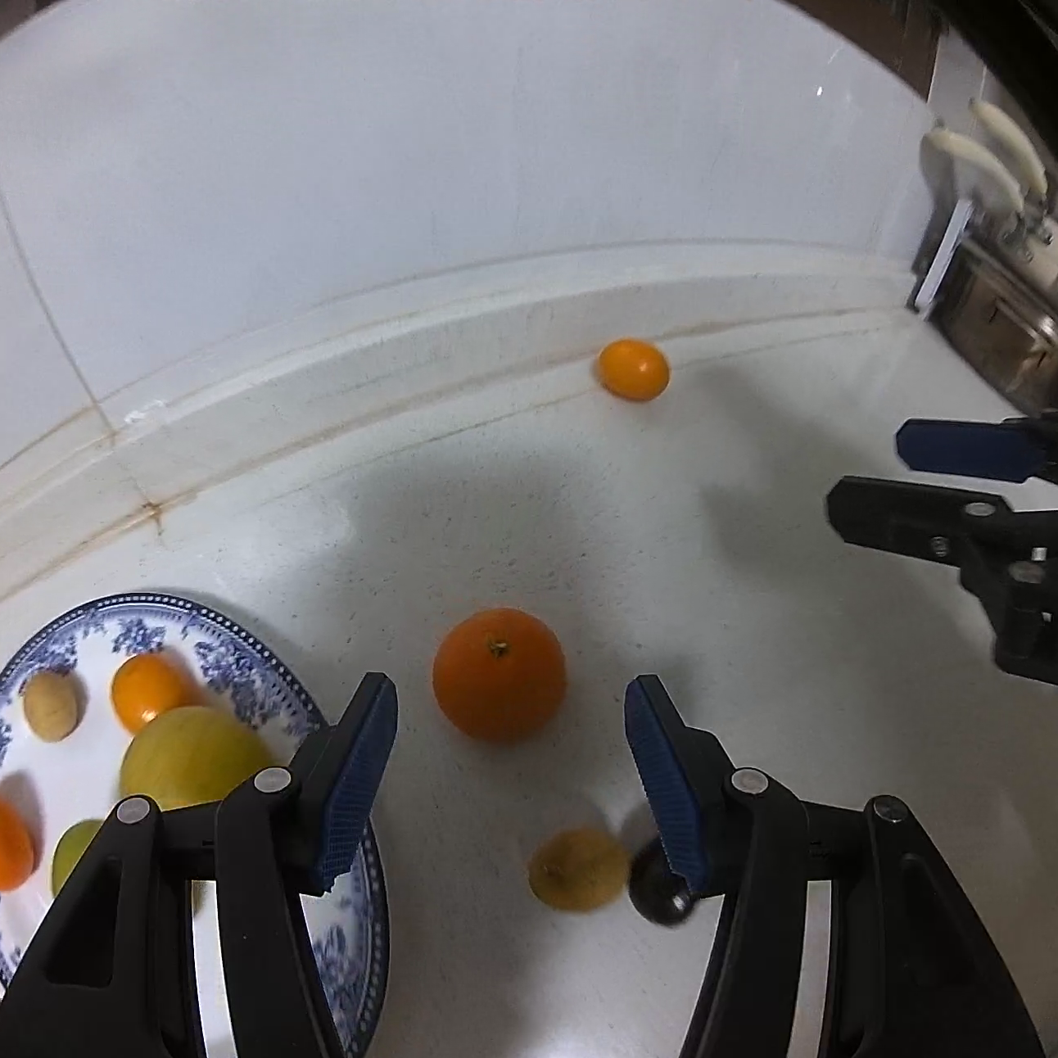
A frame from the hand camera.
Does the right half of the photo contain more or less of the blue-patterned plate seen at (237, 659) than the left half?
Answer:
Less.
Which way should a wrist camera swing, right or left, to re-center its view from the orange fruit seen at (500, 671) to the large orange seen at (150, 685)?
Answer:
Left.
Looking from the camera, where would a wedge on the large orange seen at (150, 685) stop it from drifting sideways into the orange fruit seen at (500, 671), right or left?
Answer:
Right.
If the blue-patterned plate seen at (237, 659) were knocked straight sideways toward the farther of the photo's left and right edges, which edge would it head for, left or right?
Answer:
Right.
